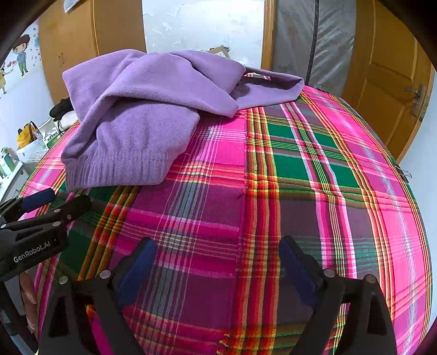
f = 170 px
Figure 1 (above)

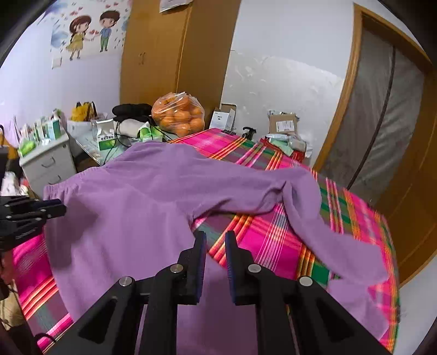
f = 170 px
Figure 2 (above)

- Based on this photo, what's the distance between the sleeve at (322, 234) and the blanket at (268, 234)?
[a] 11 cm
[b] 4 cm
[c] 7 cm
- a
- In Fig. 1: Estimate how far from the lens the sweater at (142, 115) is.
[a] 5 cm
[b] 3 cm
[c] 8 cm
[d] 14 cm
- d
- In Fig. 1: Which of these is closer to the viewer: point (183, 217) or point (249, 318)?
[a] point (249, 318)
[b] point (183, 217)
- a
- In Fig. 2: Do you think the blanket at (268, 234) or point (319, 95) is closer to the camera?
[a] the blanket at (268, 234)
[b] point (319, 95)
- a
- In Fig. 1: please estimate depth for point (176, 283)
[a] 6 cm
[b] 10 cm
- b
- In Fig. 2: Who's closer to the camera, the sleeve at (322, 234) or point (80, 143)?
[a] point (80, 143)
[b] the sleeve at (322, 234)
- b
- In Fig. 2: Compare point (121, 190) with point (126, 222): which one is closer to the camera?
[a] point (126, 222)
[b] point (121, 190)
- a
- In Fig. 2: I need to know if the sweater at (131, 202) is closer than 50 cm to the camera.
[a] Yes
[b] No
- a
